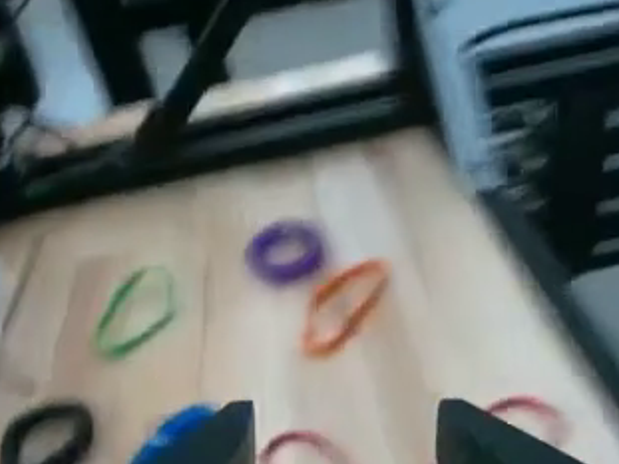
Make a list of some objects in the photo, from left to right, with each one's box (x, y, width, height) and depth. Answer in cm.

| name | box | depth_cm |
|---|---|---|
| purple ring | [245, 221, 79, 64] | 41.5 |
| orange rubber band | [303, 259, 87, 97] | 36.1 |

